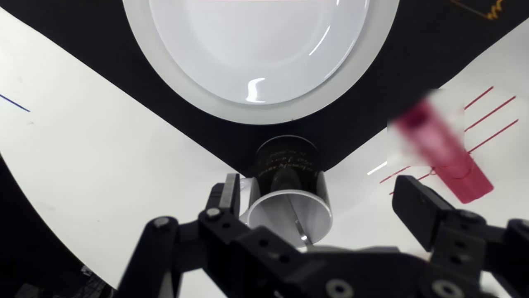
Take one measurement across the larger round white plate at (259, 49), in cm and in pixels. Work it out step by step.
True size ≈ 17.8 cm
Edge pixels: (169, 52), (349, 52)
Size in pixels = 349 − 169 = 180 px
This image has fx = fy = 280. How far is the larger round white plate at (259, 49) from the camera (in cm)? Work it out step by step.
Distance = focal length × true size ÷ size in pixels = 280 × 17.8 ÷ 180 = 27.7 cm
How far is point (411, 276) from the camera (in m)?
0.078
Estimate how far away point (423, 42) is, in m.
0.290
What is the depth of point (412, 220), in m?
0.143
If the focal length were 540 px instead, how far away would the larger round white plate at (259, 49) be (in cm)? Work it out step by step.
Distance = focal length × true size ÷ size in pixels = 540 × 17.8 ÷ 180 = 53.4 cm
